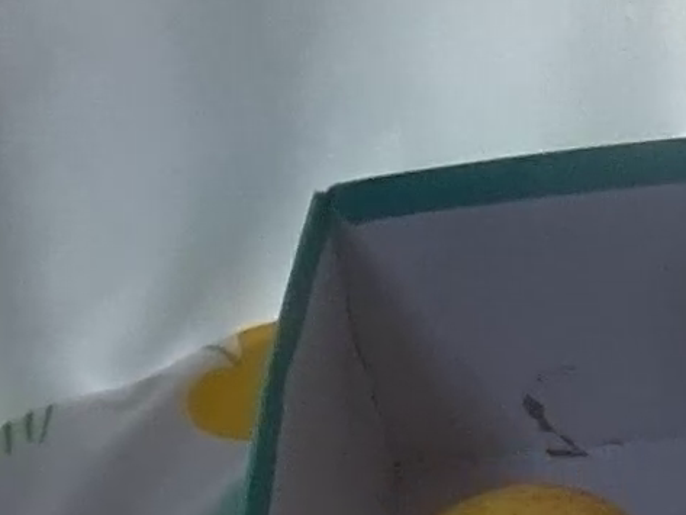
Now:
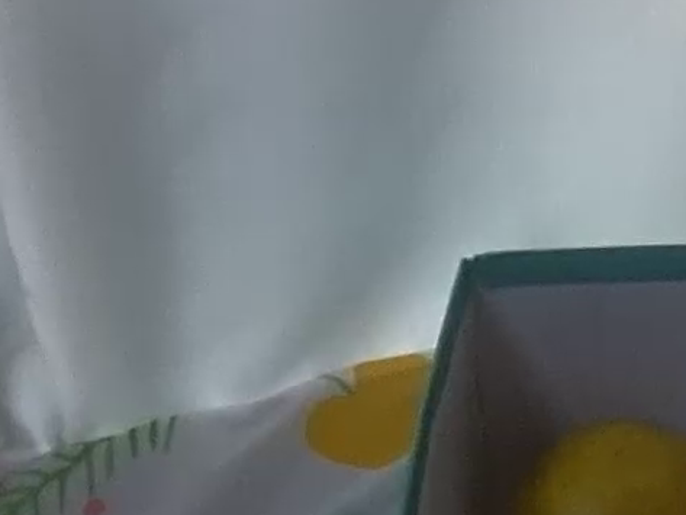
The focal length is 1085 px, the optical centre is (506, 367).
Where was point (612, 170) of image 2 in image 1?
[499, 91]
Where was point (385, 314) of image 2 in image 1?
[263, 271]
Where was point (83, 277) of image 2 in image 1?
out of view
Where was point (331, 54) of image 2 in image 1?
out of view
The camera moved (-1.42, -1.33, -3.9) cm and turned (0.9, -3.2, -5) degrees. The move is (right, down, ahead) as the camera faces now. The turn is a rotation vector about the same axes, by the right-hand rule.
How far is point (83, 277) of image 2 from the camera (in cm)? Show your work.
In image 1: out of view, so can't triangulate
Depth ≈ 35.7 cm
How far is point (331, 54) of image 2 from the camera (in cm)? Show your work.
In image 1: out of view, so can't triangulate
Depth ≈ 33.8 cm
